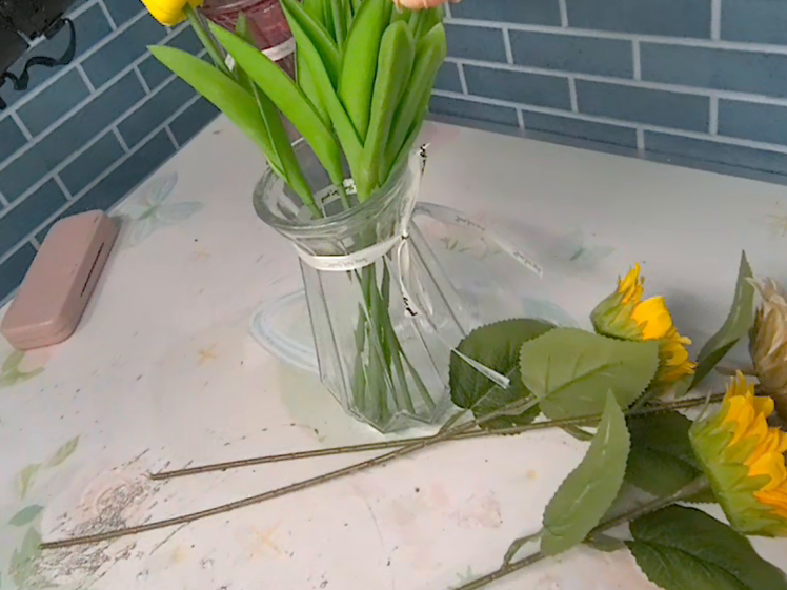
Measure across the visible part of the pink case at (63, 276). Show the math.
Physical size ≈ 15.6 cm
Endpoints: (25, 349), (98, 212)
Size in the image = √((98 - 25)² + (349 - 212)²) = 155 px
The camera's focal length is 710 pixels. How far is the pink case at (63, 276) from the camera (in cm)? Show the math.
Depth = focal length × physical size / size in the image = 710 × 15.6 / 155 = 71.5 cm
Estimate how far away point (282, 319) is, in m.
0.613
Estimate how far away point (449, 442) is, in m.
0.485
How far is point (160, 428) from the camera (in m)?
0.571
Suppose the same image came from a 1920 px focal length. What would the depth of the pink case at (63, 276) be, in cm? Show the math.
Depth = focal length × physical size / size in the image = 1920 × 15.6 / 155 = 193.2 cm
